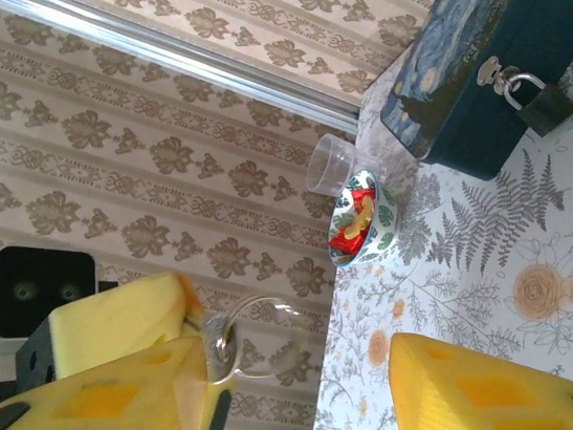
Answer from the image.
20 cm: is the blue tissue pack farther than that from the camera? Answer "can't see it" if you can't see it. can't see it
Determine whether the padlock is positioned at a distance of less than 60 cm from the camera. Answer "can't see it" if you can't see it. Yes
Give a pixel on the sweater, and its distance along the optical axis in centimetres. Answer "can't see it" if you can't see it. can't see it
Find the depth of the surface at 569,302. 27 cm
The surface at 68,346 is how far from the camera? 11 cm
